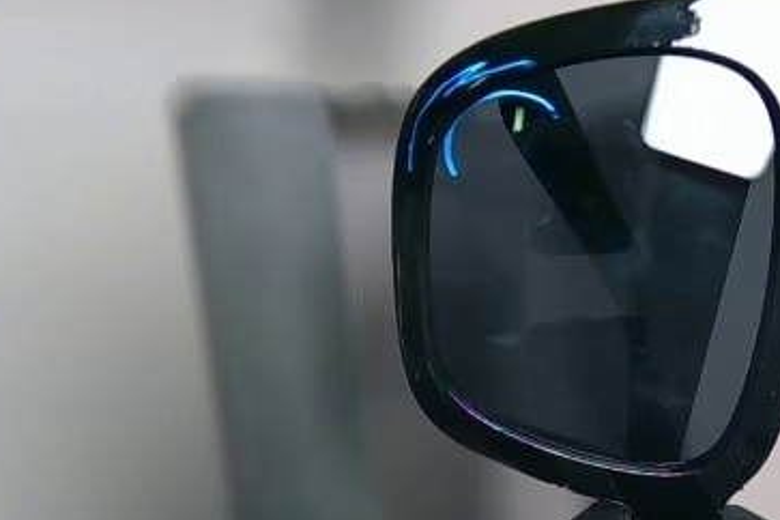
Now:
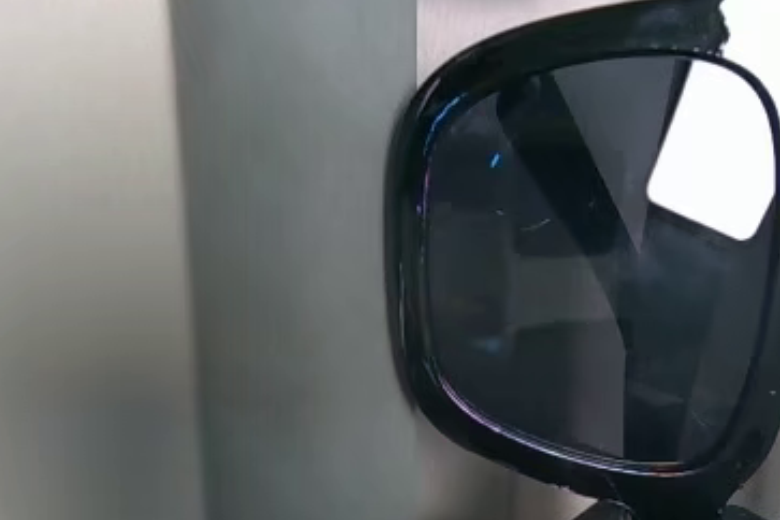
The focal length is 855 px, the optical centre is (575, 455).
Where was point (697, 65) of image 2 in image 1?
moved
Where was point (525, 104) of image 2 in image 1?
moved
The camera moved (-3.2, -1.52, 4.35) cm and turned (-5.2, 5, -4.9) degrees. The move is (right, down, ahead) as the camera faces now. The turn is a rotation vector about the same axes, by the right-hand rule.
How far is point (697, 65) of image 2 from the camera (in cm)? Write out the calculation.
Same point in image 1: it moved, so can't triangulate
Depth ~ 10.2 cm
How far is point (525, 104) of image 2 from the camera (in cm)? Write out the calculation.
Same point in image 1: it moved, so can't triangulate
Depth ~ 10.2 cm
